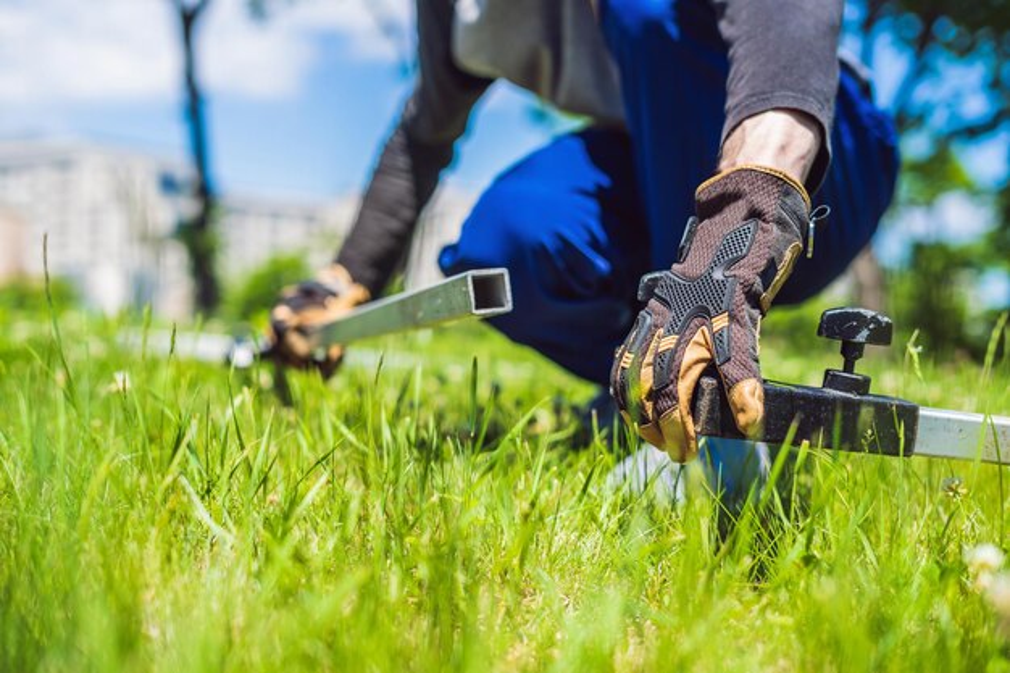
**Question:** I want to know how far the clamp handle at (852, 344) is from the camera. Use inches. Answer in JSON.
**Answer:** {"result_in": 41.5}

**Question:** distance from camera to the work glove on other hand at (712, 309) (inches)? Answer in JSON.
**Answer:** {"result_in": 38.7}

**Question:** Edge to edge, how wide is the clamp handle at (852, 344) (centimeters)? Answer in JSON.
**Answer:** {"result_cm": 5.3}

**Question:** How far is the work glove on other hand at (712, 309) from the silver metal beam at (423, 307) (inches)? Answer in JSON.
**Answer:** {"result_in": 12.5}

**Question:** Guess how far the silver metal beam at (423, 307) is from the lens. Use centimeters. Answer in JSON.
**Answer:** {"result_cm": 122.1}

